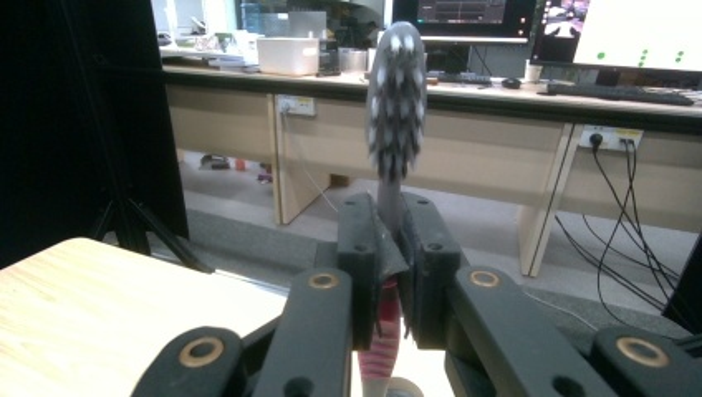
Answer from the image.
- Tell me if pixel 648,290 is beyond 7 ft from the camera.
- no
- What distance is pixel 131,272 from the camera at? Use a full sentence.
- The image puts pixel 131,272 at a depth of 1.6 ft.
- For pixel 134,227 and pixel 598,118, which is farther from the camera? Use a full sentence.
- Of the pair pixel 134,227 and pixel 598,118, the one farther out is pixel 134,227.
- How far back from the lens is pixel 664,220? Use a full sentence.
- The camera depth at pixel 664,220 is 4.1 ft.
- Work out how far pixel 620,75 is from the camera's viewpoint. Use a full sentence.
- Seen from the camera, pixel 620,75 lies at a depth of 4.5 ft.
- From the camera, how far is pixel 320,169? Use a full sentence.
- Pixel 320,169 has a depth from the camera of 5.4 ft.
